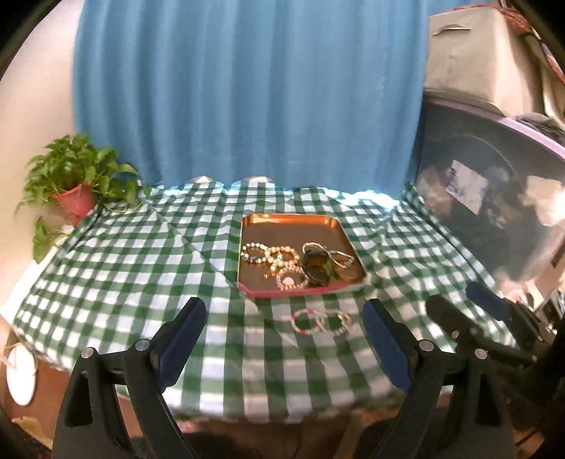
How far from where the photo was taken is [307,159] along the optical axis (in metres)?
0.644

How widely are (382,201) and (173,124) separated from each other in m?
0.763

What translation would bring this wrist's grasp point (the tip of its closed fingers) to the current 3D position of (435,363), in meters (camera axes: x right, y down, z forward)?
(0.057, 0.012, -0.075)

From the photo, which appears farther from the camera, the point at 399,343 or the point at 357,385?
the point at 357,385

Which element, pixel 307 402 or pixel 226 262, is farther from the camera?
pixel 226 262

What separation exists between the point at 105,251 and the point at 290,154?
0.596 m

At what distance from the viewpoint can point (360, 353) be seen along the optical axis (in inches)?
11.45

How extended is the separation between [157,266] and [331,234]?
0.422 meters

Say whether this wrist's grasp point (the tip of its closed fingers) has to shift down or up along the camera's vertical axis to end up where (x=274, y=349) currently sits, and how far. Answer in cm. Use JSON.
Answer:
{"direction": "down", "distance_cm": 13.1}

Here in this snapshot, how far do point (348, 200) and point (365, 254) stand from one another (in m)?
0.282

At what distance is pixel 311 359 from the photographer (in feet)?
0.930

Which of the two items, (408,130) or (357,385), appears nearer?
(357,385)

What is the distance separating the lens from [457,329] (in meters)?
0.097

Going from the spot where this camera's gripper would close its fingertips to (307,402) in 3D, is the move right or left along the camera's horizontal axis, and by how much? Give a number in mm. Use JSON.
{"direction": "right", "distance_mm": 32}

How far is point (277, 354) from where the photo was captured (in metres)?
0.288

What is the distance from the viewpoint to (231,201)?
64.4cm

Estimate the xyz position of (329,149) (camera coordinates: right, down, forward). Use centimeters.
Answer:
(14.2, -27.5, 62.3)

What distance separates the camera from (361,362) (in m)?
0.277

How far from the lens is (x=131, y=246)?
1.451ft

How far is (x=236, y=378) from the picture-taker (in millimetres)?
251

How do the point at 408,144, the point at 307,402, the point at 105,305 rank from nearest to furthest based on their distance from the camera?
1. the point at 307,402
2. the point at 105,305
3. the point at 408,144

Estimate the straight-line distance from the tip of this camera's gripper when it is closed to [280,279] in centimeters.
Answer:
28.2

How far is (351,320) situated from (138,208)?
2.199 feet

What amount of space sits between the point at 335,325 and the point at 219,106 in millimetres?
640

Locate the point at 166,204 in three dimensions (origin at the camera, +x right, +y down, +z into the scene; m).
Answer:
(-0.365, -0.108, 0.605)

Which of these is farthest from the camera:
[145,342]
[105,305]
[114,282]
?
[114,282]

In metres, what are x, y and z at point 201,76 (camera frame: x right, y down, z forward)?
(-0.248, -0.494, 0.489)
